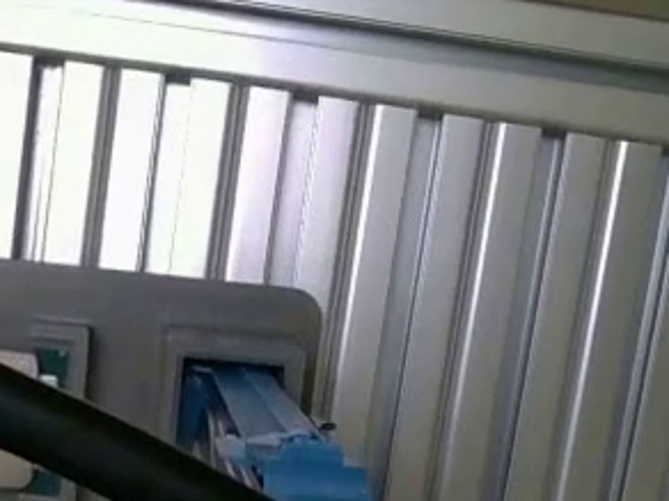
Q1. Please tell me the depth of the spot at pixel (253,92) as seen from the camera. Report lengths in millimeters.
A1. 288 millimeters

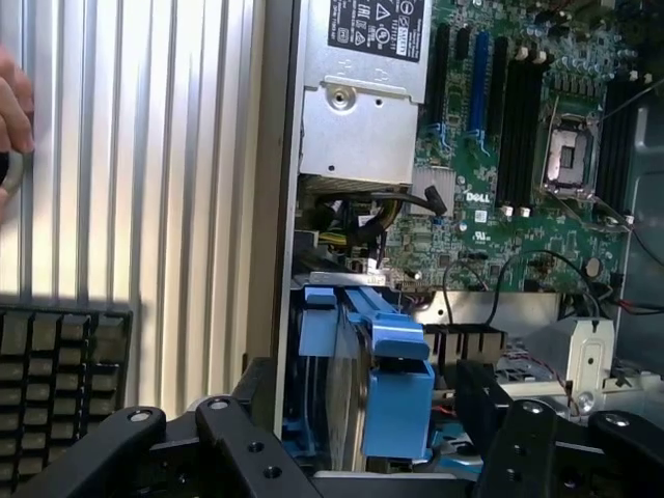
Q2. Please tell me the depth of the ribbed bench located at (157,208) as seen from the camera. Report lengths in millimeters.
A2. 351 millimeters

